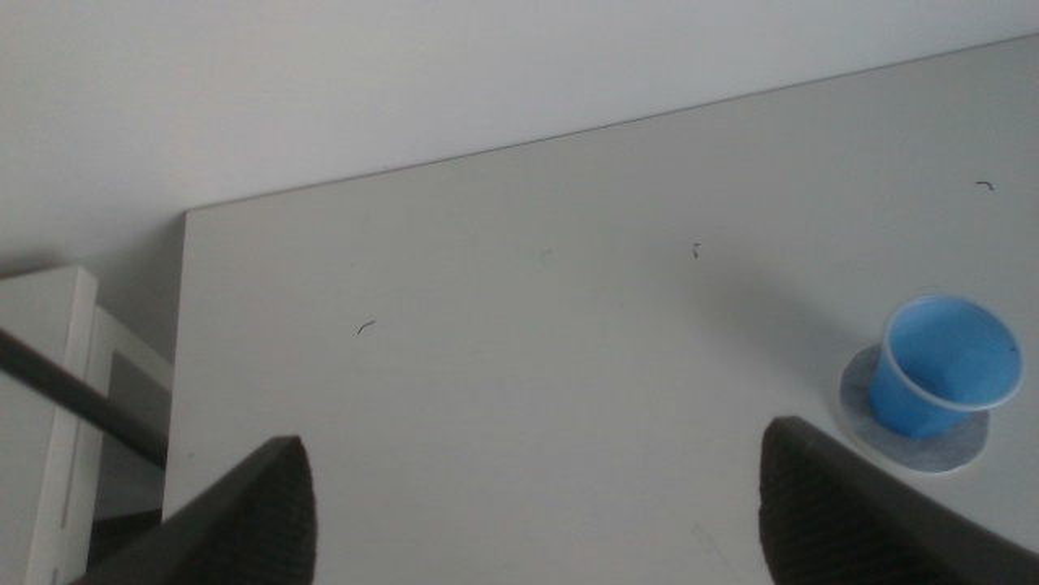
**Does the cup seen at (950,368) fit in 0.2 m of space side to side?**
yes

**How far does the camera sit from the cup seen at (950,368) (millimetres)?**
438 mm

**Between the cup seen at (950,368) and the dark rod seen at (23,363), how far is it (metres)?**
0.545 m

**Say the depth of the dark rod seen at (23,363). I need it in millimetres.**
431 mm

